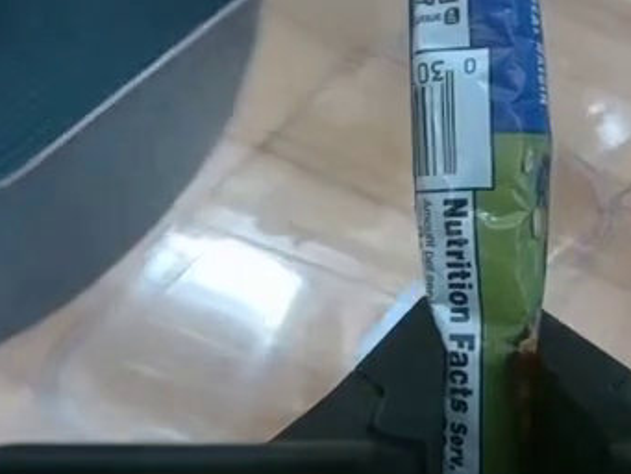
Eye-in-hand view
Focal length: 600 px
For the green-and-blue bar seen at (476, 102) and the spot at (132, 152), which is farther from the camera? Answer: the spot at (132, 152)
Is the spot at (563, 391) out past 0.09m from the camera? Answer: nope
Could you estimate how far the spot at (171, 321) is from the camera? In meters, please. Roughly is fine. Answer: 0.24m
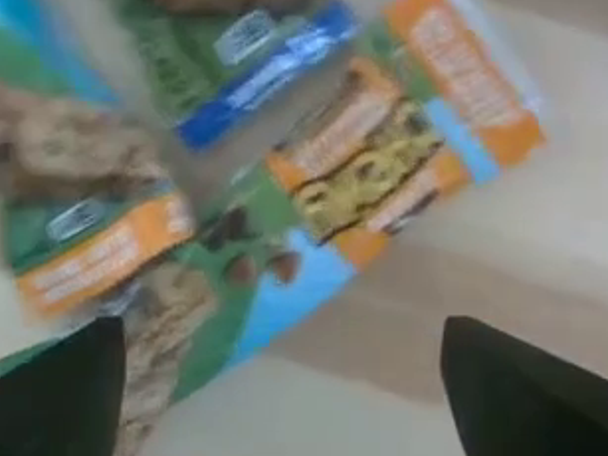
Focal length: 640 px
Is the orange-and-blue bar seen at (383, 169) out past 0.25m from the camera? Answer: nope
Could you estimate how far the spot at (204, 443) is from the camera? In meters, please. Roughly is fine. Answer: 0.16m
